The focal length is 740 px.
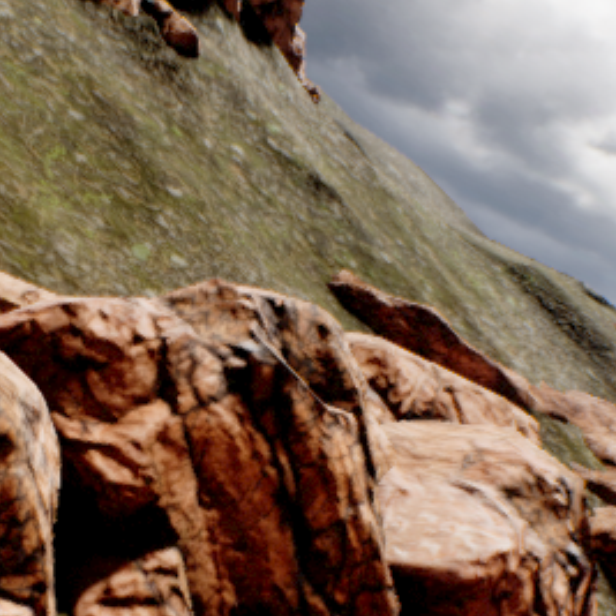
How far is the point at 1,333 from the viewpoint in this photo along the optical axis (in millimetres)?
20126

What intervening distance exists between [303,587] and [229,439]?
5.71m

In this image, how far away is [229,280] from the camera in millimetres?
40415

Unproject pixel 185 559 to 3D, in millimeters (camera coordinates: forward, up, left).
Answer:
(20625, -7363, 3545)

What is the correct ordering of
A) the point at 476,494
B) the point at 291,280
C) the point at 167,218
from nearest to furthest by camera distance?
1. the point at 476,494
2. the point at 167,218
3. the point at 291,280

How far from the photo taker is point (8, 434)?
14.3 meters

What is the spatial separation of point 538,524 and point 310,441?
13.5 meters

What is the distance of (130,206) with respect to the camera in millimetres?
39127

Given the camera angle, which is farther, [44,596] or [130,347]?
[130,347]

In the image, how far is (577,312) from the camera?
8723cm

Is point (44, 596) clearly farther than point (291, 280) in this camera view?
No

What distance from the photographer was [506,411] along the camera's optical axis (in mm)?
48564

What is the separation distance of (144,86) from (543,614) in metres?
42.0

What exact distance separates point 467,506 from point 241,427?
41.0ft

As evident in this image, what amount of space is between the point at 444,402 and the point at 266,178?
22.5 metres

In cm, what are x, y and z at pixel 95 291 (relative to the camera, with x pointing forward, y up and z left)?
(3087, 71, 907)

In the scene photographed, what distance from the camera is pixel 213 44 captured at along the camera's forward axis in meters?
67.1

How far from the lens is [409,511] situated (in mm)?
31106

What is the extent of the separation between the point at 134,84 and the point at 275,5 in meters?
30.3

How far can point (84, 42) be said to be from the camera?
172ft

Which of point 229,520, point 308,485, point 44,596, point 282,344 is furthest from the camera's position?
point 282,344

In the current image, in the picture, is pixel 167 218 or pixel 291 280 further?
pixel 291 280

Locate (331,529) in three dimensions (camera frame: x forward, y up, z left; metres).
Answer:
(24.76, -7.50, -0.74)
